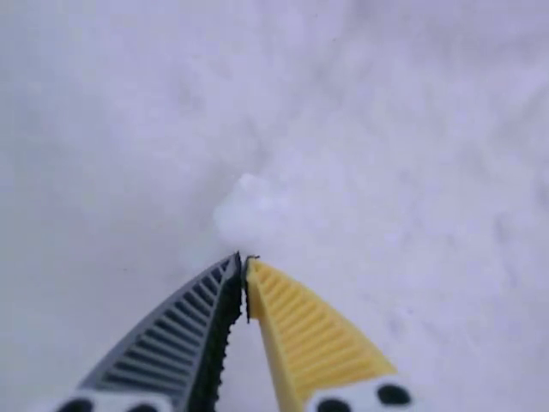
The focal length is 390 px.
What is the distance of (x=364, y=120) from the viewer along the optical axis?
0.132 meters

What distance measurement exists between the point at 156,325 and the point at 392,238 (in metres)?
0.086

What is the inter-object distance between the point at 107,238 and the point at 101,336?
0.146 feet

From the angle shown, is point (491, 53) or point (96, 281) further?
point (96, 281)

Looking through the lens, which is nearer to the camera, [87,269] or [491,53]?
[491,53]

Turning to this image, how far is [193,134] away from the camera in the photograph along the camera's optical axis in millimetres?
140

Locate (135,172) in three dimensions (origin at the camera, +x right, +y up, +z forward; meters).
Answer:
(-0.053, 0.013, 0.146)

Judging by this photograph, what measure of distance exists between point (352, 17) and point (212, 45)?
0.154 ft

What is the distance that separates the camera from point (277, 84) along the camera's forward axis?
132 millimetres

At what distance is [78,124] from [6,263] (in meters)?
0.070

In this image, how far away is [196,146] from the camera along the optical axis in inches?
5.54

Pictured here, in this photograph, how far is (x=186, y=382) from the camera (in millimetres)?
80

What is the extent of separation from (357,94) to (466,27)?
0.125 feet

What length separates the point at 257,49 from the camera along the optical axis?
0.429 feet

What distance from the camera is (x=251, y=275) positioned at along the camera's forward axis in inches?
4.77

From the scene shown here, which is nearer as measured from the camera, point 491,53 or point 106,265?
point 491,53

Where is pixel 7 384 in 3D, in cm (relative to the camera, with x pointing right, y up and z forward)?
(-12.5, -8.2, 17.9)

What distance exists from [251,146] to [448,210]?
73 mm

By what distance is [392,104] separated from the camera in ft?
0.425

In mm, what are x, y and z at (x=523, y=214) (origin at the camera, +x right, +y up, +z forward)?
(85, -2, 133)

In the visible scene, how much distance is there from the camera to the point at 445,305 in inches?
5.68
